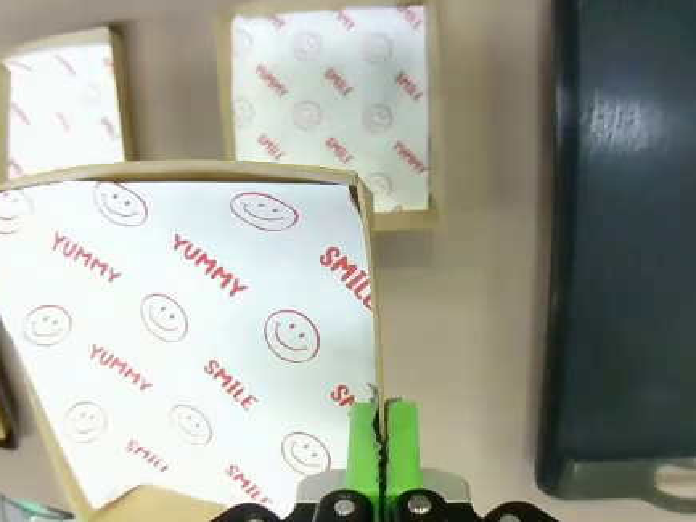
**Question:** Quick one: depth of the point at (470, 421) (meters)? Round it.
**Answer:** 0.42

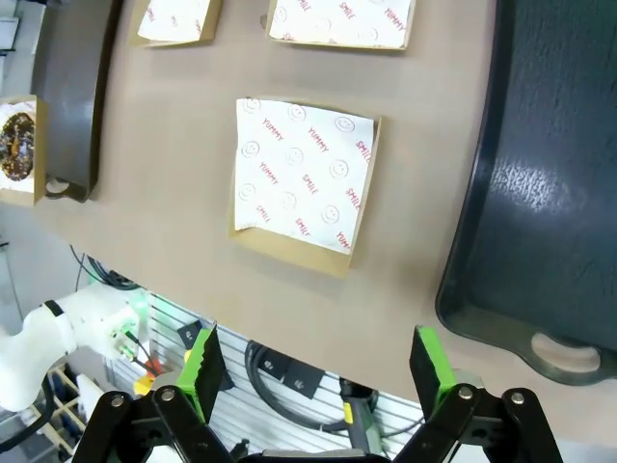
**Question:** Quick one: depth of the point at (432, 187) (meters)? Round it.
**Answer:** 0.28

